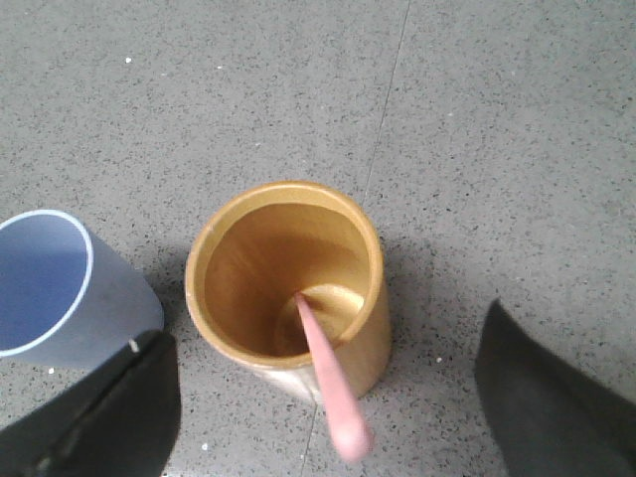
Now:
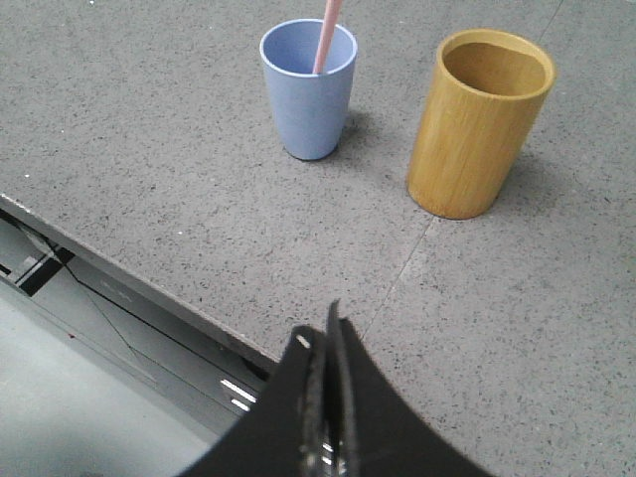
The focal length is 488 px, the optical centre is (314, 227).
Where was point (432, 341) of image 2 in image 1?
out of view
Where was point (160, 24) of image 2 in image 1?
out of view
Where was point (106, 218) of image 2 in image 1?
out of view
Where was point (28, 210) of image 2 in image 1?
out of view
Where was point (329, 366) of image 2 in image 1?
on the gripper
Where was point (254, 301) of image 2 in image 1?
out of view
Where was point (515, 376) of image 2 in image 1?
out of view
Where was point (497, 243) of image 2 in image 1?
[408, 429]
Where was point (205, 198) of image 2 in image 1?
out of view
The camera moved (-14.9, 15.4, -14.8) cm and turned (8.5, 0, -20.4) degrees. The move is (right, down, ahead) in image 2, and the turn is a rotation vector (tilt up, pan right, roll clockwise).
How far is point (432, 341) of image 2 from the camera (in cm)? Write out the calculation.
Match in image 1: out of view, so can't triangulate
Depth by eye ≈ 35.8 cm
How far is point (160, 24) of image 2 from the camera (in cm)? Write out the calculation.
Match in image 1: out of view, so can't triangulate
Depth by eye ≈ 60.1 cm
